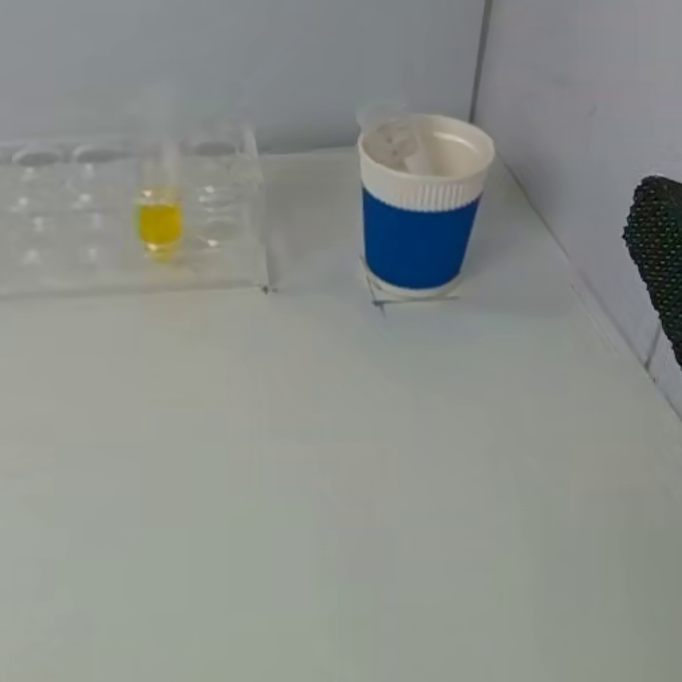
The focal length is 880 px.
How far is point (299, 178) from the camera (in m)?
0.644
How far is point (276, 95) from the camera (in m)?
0.673
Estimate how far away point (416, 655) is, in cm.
34.0
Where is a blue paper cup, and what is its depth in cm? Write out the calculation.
Position in the image: (420, 207)
Edge pixels: (426, 115), (426, 296)
Size in pixels = 296 - 115 = 181 px
Real size ~ 10.8 cm
Depth = focal length * real size / size in pixels = 880 * 10.8 / 181 = 52.5 cm
